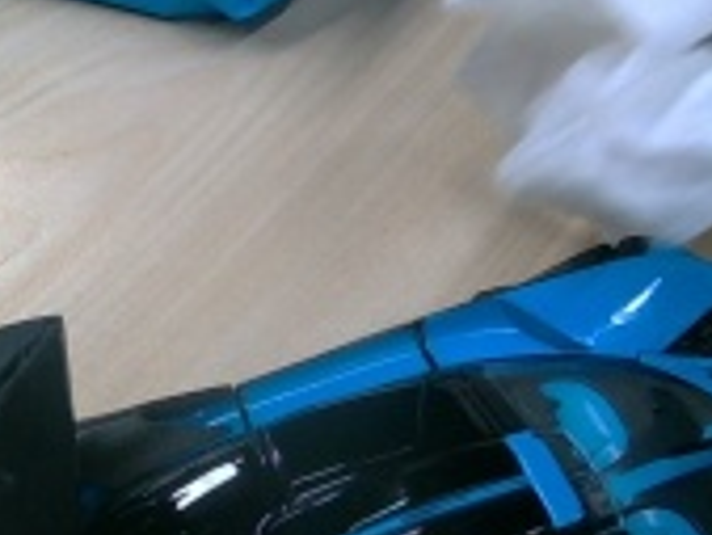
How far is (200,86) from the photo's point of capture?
0.188m

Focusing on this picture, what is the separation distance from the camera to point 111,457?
8.9 centimetres

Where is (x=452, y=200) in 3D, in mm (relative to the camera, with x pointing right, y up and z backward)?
(18, 12, -169)

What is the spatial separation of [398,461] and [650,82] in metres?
0.063

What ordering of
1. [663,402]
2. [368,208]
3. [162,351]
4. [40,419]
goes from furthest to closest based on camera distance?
[368,208] > [162,351] > [663,402] > [40,419]

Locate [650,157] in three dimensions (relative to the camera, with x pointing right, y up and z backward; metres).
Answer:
(0.038, 0.014, -0.121)

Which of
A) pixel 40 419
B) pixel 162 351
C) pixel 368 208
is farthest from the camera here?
pixel 368 208

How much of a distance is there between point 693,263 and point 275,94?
0.315 feet

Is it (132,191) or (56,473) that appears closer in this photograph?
(56,473)

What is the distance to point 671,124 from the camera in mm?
120

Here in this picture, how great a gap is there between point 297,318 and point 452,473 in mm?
62

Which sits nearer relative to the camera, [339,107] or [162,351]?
[162,351]

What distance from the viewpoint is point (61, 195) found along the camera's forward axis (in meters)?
0.166

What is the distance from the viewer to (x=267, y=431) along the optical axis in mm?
98

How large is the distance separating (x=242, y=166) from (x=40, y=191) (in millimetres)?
37

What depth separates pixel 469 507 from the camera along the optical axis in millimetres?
89

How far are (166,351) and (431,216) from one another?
0.054 metres

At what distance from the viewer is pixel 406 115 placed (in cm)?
18.3

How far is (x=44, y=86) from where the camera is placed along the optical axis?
18.7 cm

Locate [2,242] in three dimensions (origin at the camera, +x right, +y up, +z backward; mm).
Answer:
(-62, 4, -159)

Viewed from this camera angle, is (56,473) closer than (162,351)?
Yes

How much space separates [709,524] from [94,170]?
126mm

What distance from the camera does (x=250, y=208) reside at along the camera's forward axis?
0.166 meters
